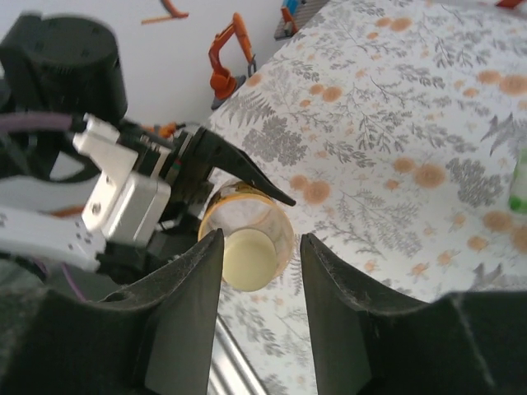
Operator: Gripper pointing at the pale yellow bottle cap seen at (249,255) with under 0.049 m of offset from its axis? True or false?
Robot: true
